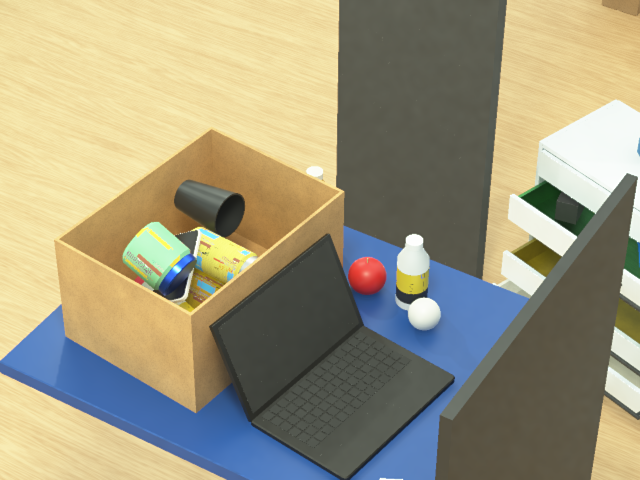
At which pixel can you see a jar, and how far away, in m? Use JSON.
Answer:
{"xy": [159, 258], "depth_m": 2.860}

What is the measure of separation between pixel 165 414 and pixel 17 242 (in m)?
1.708

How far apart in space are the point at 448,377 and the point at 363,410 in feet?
0.540

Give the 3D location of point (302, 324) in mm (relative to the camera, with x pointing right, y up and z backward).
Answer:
(-29, -142, -2967)

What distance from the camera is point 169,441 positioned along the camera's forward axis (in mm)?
2877

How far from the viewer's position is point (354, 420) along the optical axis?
289.8cm

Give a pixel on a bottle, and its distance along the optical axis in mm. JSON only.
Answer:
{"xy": [412, 272], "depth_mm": 3061}

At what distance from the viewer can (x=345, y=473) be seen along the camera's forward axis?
2.809m

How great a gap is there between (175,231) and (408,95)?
1.083 meters

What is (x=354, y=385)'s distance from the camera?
116.51 inches

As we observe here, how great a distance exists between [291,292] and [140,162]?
6.274 feet

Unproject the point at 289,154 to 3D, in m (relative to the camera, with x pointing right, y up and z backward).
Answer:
(-0.083, 0.233, -4.814)

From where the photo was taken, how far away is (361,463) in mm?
2825

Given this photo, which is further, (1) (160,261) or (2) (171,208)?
(2) (171,208)

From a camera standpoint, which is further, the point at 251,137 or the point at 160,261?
the point at 251,137

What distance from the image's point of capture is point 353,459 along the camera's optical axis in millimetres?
2832

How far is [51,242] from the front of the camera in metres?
4.525

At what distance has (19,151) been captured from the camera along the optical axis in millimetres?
4816

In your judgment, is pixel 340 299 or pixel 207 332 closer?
pixel 207 332
